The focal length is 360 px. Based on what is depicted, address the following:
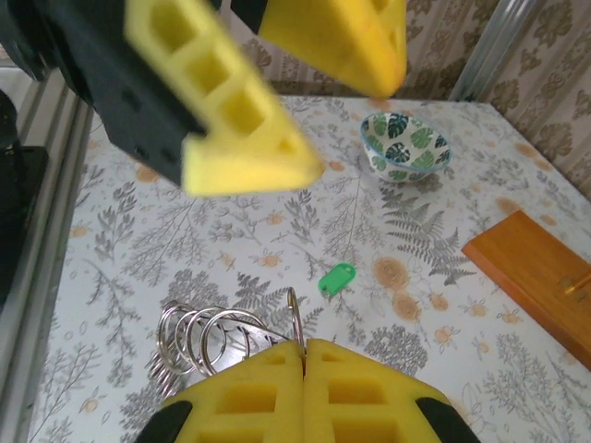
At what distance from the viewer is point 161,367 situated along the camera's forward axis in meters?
0.287

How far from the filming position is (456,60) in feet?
2.375

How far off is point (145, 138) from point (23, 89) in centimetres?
55.3

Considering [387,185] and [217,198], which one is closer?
[217,198]

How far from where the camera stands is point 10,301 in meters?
0.303

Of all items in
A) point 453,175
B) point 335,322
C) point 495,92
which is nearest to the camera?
point 335,322

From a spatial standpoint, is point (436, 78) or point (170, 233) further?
point (436, 78)

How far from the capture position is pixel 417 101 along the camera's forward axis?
0.669 meters

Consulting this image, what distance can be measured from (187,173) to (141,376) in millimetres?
252

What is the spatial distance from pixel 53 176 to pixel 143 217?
12.0 centimetres

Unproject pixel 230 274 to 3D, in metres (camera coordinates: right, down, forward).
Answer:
(-0.067, 0.053, 0.356)

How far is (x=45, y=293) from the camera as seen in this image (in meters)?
0.314

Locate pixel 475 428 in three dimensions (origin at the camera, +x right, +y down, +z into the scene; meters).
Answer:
(0.148, 0.173, 0.297)

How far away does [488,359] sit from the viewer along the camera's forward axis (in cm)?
34.2

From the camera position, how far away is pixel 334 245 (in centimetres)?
40.4

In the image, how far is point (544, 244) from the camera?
43.8cm

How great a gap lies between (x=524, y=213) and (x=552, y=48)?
33.9 cm
